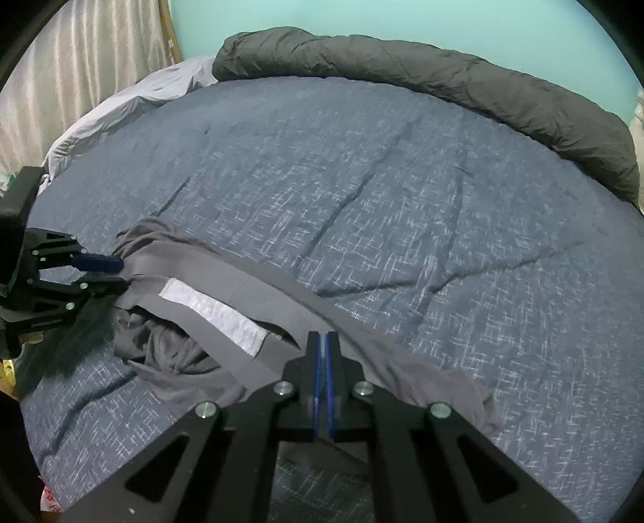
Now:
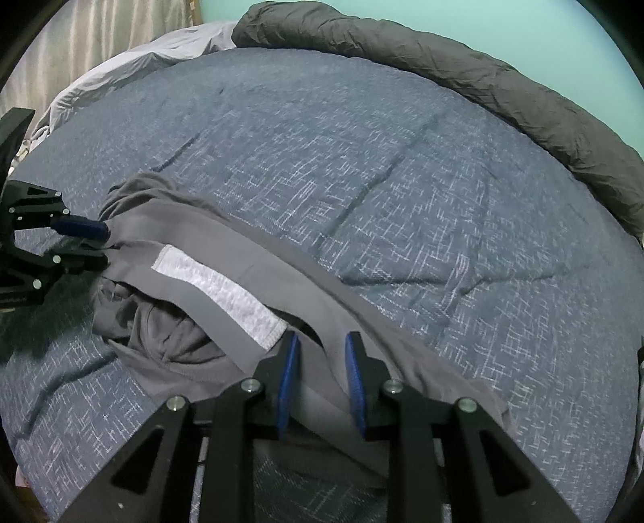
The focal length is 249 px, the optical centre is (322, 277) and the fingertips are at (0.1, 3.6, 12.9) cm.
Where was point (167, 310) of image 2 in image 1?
[175, 331]
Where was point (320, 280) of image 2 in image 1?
[298, 296]
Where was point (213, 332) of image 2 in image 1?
[208, 345]
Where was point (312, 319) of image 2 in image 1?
[290, 327]
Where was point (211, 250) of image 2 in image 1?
[205, 279]
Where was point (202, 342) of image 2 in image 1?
[203, 355]
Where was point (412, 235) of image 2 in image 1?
[381, 245]
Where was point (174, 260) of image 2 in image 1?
[177, 289]
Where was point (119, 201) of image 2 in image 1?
[126, 245]
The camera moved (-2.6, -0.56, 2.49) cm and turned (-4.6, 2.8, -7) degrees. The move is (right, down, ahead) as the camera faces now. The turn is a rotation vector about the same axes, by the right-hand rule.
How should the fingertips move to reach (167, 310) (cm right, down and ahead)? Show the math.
In image 1: (175, 331)
Lens distortion: too large to triangulate
Depth ≈ 12.8 cm
Right of the camera ≈ -9.4 cm
Down from the camera ≈ 2.0 cm
Offset = (right, down, depth) − fingertips = (-9.4, 2.0, 12.8) − (0.1, 3.6, 12.9) = (-9.5, -1.6, -0.1) cm
Between the fingers? no
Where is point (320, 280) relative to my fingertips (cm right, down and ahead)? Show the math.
In image 1: (298, 296)
Lens distortion: small
With the camera's turn undone = (298, 296) rotated by (4.6, -2.8, 7) degrees = (285, 272)
Parallax in x = 285 − 320 = -35 px
Pixels from centre = 285 − 322 = -37 px
Depth = (focal length × move right − pixels from centre × move ahead) / parallax = (249 × (-2.6) − (-37) × 2.49) / (-35) = (-647.4 − (-92.13)) / (-35) = -555.27 / (-35) = 15.9 cm
Right of the camera = (x − centre x) × depth / focal length = (320 − 322) × 15.9 / 249 = -0.1 cm
Down from the camera = (y − centre y) × depth / focal length = (280 − 277) × 15.9 / 249 = 0.2 cm
Offset = (right, down, depth) − fingertips = (-0.1, 0.2, 15.9) − (0.1, 3.6, 12.9) = (-0.2, -3.4, 3.0) cm
Between the fingers? no
